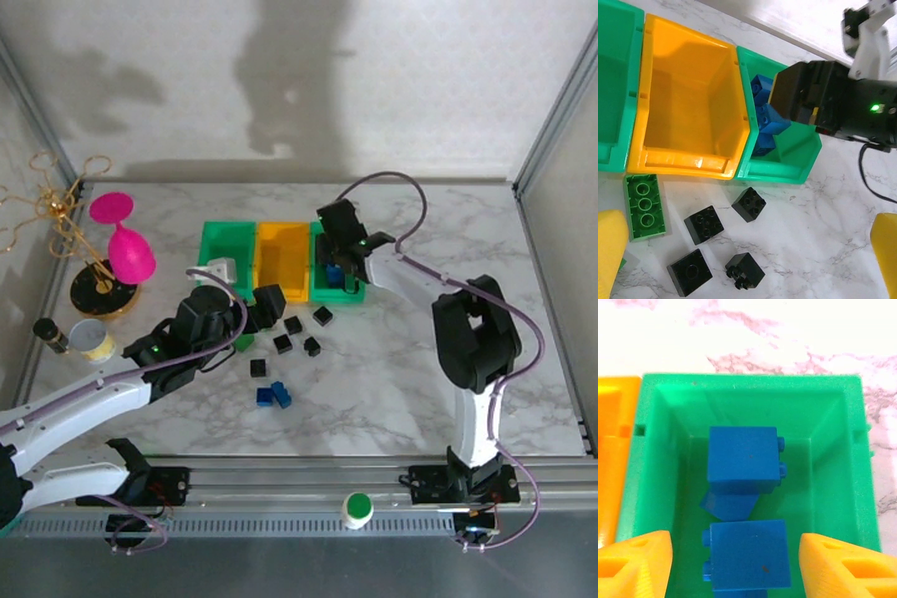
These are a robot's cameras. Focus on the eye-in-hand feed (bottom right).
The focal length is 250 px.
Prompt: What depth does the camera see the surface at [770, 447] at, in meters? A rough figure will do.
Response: 0.14 meters

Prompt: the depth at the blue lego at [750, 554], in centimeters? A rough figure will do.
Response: 12 centimeters

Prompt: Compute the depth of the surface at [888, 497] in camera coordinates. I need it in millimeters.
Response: 191 millimeters

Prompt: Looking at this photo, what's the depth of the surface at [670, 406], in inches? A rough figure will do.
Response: 6 inches

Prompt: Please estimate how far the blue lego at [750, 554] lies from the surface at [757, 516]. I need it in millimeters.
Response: 67 millimeters

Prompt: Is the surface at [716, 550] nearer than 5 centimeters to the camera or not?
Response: no

